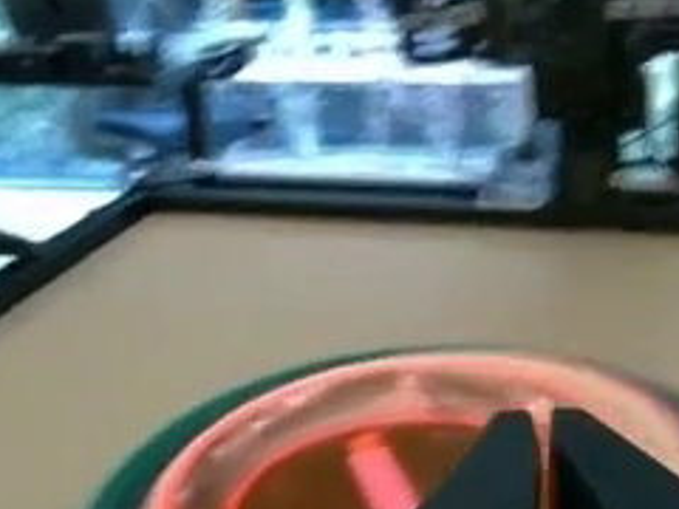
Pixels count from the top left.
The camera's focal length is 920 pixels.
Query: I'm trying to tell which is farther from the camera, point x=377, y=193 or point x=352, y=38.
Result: Point x=352, y=38 sits farther back.
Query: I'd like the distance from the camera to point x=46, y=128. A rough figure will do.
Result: Its depth is about 354 centimeters.
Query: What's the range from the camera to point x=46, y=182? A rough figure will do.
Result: Roughly 363 centimeters.
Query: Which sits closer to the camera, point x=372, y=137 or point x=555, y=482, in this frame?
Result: That's point x=555, y=482.
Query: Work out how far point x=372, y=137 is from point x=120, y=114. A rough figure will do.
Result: Roughly 85 centimeters in a straight line.
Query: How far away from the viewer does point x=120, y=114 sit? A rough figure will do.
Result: Roughly 300 centimeters from the viewpoint.
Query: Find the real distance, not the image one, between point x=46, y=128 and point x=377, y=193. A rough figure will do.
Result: It's about 301 centimeters.
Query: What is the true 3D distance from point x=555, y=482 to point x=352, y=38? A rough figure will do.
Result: Around 322 centimeters, point to point.
